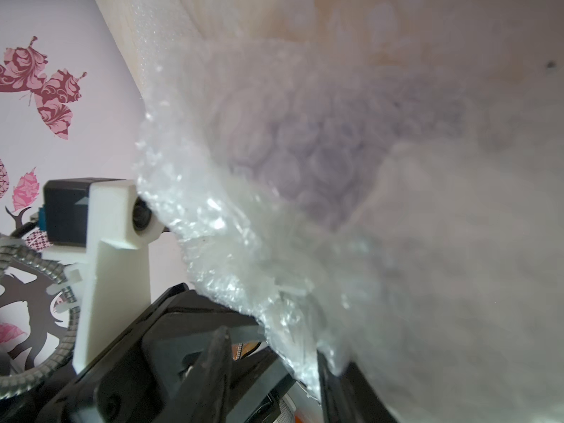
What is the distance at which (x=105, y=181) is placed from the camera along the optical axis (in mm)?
109

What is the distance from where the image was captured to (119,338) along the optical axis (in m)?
0.124

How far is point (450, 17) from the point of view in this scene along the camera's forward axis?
0.087 meters

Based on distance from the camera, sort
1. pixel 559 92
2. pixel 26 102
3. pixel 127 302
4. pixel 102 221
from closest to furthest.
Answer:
pixel 559 92 < pixel 102 221 < pixel 127 302 < pixel 26 102

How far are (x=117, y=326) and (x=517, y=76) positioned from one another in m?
0.197

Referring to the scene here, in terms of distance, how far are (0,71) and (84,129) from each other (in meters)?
0.153

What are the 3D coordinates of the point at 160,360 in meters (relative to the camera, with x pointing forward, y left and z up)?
(0.113, 0.057, -0.065)

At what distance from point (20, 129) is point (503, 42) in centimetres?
70.4

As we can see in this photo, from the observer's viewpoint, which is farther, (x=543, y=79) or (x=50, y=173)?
(x=50, y=173)

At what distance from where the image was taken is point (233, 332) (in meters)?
0.117

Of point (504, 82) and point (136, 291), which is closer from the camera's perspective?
point (504, 82)

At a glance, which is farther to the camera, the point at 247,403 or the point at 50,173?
the point at 50,173

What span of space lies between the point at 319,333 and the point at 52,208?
13.3cm

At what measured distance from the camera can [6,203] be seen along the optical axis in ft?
1.463

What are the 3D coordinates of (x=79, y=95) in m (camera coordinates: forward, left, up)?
(0.499, 0.438, 0.233)

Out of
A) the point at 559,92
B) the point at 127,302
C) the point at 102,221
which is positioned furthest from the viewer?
the point at 127,302

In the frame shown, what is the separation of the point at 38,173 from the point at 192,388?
0.630 m

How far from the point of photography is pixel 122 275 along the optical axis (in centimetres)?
12.5

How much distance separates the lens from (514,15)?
7.6 cm

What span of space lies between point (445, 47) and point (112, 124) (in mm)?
643

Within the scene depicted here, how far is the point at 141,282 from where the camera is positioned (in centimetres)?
14.0

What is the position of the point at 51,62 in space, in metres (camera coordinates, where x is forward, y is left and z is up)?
(0.473, 0.478, 0.286)

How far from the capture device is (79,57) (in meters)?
0.496
